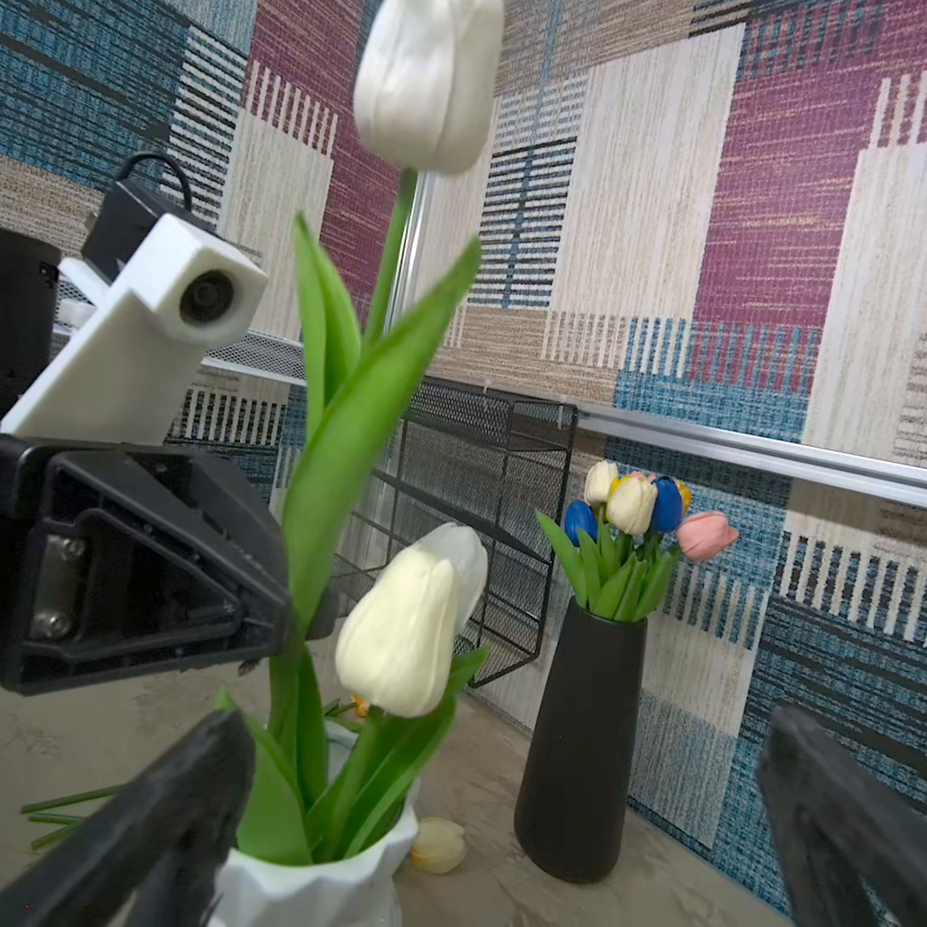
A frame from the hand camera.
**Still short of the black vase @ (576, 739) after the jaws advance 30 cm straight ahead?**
no

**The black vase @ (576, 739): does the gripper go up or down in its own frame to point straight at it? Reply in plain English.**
It's down.

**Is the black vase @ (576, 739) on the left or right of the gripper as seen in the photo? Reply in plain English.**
It's right for the black vase @ (576, 739).

